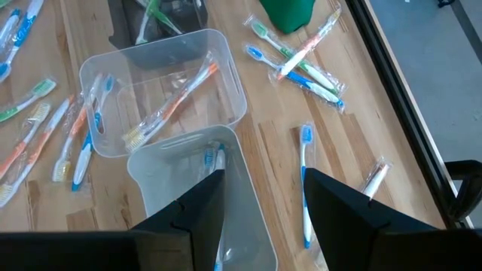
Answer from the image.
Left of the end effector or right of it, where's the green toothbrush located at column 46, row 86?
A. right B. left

B. left

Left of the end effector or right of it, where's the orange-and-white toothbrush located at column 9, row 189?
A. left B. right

A. left

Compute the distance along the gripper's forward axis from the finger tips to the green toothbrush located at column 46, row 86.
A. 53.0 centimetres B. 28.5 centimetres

B. 28.5 centimetres

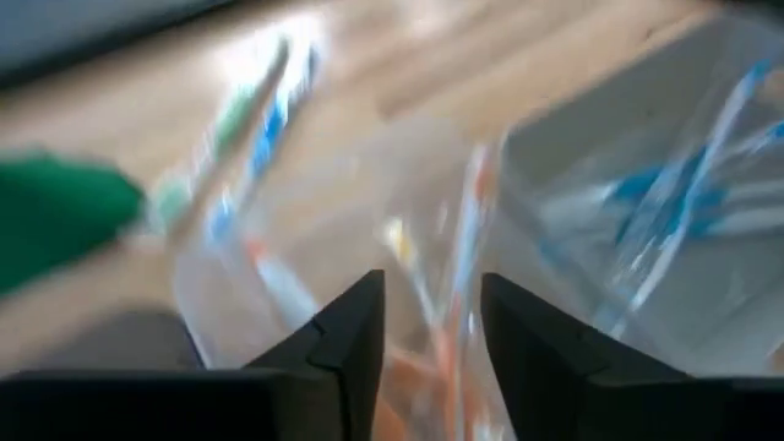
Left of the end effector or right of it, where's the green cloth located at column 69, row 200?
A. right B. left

B. left

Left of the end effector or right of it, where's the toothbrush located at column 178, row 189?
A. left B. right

A. left

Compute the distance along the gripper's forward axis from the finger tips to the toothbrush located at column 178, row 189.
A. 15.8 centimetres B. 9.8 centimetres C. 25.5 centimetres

A. 15.8 centimetres

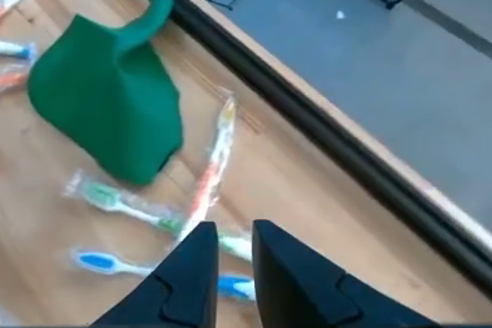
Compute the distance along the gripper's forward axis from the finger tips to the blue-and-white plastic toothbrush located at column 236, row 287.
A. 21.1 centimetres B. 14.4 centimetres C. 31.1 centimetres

B. 14.4 centimetres

